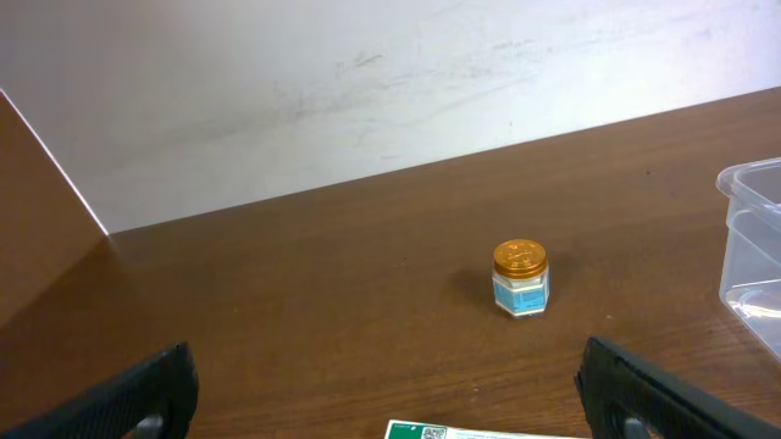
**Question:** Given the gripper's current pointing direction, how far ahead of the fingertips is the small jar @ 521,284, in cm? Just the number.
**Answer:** 17.7

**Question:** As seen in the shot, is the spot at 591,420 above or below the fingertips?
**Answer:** below

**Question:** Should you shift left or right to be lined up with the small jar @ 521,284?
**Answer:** right

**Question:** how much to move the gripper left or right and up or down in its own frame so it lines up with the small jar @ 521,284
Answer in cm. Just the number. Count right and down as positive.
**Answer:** 9.8, 10.3

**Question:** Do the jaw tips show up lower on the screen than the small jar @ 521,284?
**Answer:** yes

